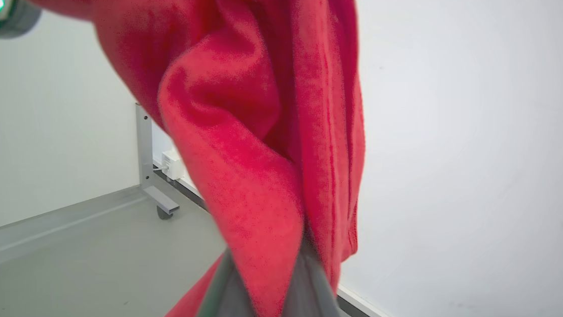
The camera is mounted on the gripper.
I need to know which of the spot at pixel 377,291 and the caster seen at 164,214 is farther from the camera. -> the caster seen at 164,214
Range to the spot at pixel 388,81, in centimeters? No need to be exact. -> about 49 cm
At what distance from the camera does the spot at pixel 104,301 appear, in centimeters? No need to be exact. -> about 55 cm
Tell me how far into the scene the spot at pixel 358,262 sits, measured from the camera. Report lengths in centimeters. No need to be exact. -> about 61 cm
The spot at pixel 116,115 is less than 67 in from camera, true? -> yes
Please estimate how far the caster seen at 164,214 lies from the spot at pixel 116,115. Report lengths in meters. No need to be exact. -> about 0.36 m
